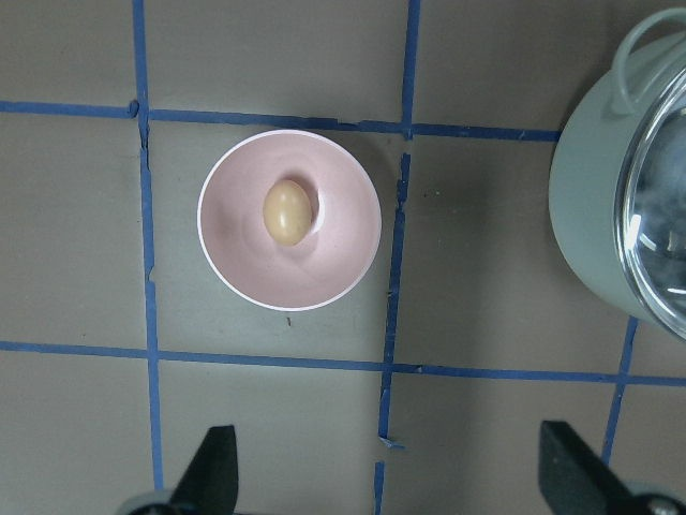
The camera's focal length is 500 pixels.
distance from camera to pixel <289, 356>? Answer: Roughly 504 mm
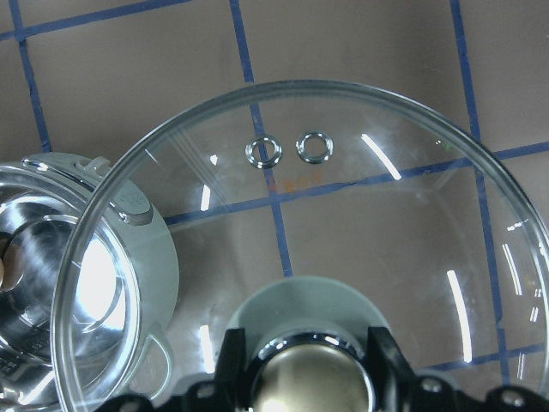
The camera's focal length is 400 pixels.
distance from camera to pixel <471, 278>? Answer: Roughly 463 mm
